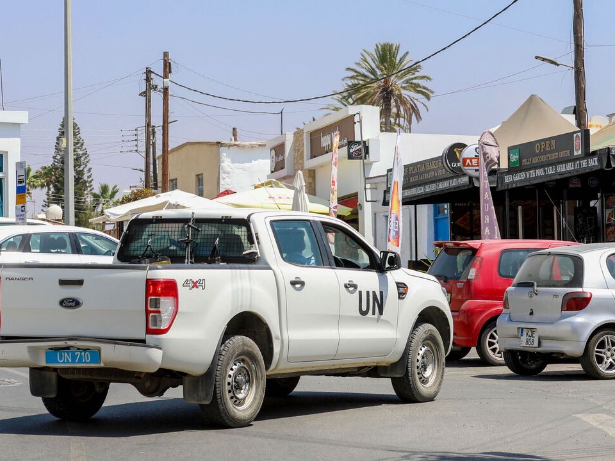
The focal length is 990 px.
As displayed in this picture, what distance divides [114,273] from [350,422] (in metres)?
2.45

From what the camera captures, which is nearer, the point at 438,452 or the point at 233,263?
the point at 438,452

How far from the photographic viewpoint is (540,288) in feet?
38.8

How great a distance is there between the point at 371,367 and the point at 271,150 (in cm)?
3650

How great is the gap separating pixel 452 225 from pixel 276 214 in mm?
19692

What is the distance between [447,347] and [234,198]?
18.0 metres

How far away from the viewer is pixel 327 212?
2967cm

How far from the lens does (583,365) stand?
11.4m

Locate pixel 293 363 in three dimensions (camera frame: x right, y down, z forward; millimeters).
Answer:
(-117, 1135, 8429)

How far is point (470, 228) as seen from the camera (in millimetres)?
27953

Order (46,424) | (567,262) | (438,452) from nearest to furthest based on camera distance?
(438,452) < (46,424) < (567,262)

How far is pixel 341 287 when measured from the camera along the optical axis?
8946 millimetres

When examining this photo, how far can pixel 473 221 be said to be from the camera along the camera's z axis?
28.0 metres

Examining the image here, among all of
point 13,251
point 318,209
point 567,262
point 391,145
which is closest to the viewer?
point 567,262

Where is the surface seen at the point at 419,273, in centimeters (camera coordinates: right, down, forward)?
(116, 44, 1021)

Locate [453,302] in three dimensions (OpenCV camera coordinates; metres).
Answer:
(2.01, 0.99, 13.55)

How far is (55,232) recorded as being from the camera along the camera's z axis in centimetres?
1869

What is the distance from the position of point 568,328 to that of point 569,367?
240cm

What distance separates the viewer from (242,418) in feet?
25.7

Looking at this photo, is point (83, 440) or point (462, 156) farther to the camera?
point (462, 156)

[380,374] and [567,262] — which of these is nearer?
[380,374]

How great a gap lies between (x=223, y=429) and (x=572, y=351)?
5.06 m

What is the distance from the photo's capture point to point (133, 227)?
9104 millimetres
